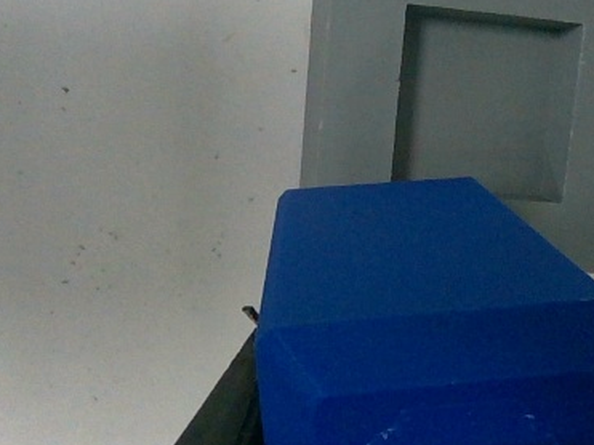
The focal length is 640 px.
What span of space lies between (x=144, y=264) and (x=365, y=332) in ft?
0.545

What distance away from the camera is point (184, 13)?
0.712 ft

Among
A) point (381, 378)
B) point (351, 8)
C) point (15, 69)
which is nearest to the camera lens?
point (381, 378)

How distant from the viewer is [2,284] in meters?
0.225

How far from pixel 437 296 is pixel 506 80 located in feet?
0.359

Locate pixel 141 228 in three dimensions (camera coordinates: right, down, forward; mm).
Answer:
(-53, 2, 226)

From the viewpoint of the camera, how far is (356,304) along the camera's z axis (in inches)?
3.08

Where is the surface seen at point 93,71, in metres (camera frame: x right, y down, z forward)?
(-0.068, -0.051, 0.217)

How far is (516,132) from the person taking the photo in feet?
0.562

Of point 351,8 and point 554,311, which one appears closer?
point 554,311

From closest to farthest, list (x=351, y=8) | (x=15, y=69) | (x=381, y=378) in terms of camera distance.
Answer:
1. (x=381, y=378)
2. (x=351, y=8)
3. (x=15, y=69)

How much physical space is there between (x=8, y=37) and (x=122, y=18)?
0.037m

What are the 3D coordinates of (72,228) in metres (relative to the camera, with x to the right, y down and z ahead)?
(-0.076, 0.002, 0.224)

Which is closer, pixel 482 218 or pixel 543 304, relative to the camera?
pixel 543 304

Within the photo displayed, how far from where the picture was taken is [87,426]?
9.26 inches

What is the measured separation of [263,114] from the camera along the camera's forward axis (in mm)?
223

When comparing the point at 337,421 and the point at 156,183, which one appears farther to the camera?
the point at 156,183

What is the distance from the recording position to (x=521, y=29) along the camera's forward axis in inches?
6.50

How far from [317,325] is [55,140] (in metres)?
0.172

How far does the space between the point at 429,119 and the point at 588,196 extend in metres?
0.047

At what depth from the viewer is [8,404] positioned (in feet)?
0.758

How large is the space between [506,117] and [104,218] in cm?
13.7

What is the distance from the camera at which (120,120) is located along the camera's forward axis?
0.220 metres
